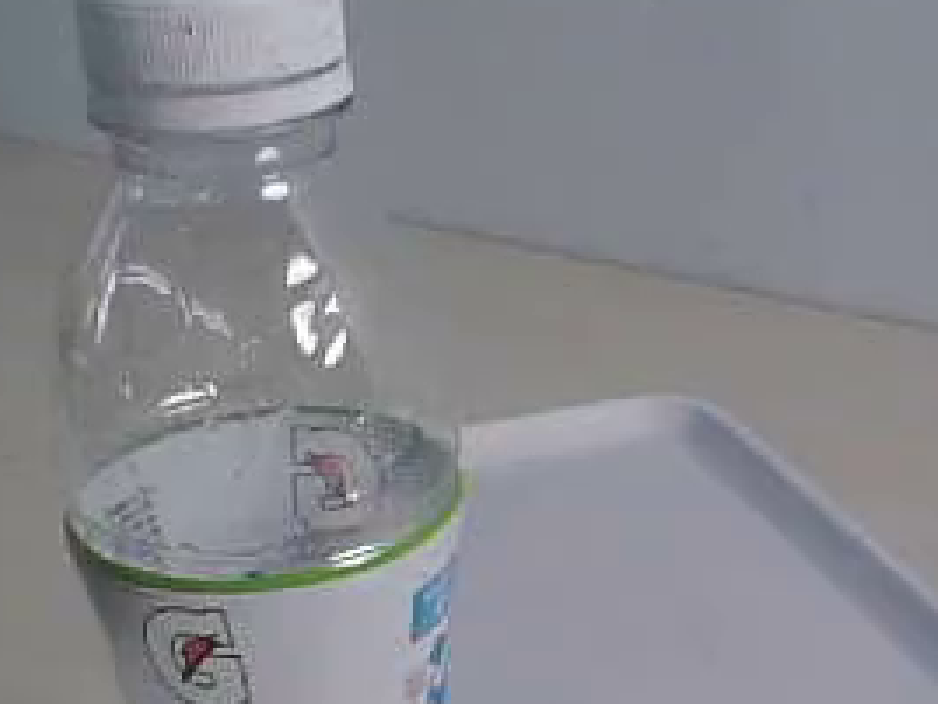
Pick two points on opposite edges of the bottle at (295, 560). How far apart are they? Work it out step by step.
Physical span ≈ 6.1 cm
Edges: (76, 569), (457, 554)
Apparent span = sqrt((457 - 76)^2 + (569 - 554)^2) = 381 px
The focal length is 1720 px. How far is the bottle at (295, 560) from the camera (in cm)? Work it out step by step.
Distance = focal length * physical span / apparent span = 1720 * 6.1 / 381 = 27.5 cm
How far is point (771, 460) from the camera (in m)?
0.56
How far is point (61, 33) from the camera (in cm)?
84.2
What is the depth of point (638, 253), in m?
0.72
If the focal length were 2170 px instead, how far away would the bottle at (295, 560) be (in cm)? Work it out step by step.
Distance = focal length * physical span / apparent span = 2170 * 6.1 / 381 = 34.7 cm
